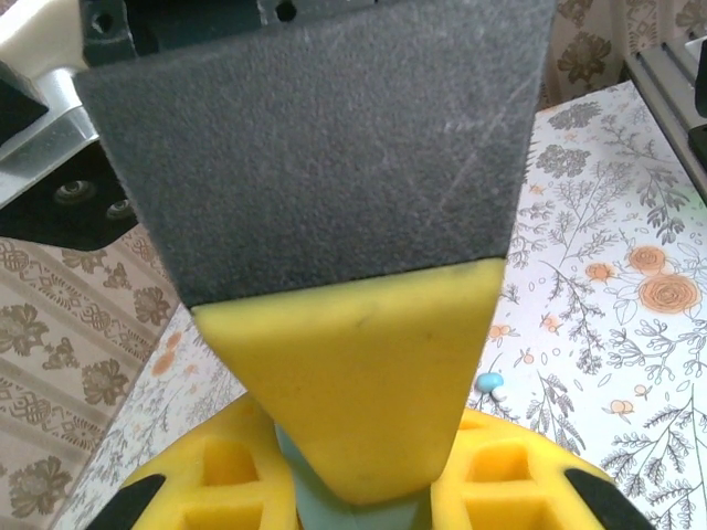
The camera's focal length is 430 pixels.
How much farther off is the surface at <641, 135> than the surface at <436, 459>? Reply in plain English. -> The extra depth of the surface at <641, 135> over the surface at <436, 459> is 0.414 metres.
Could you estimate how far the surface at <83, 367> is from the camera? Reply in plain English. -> From the viewpoint of this photo, the surface at <83, 367> is 0.598 metres away.
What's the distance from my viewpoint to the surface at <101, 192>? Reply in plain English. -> The surface at <101, 192> has a depth from the camera of 0.115 metres.
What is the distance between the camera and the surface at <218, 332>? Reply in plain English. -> The image puts the surface at <218, 332> at a depth of 0.048 metres.
